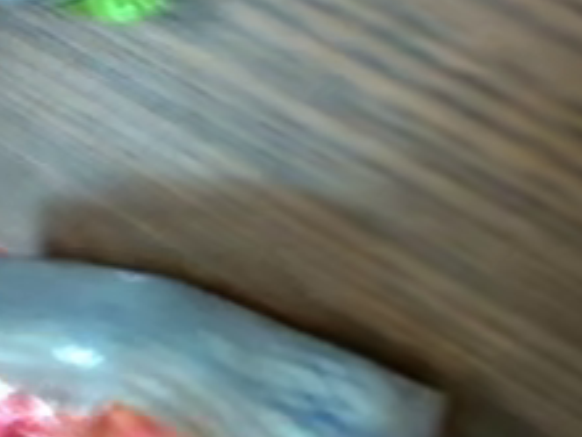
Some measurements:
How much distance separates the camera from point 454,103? 3.4 inches.
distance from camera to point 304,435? 3.6 inches.
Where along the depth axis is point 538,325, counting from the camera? 3.6 inches.
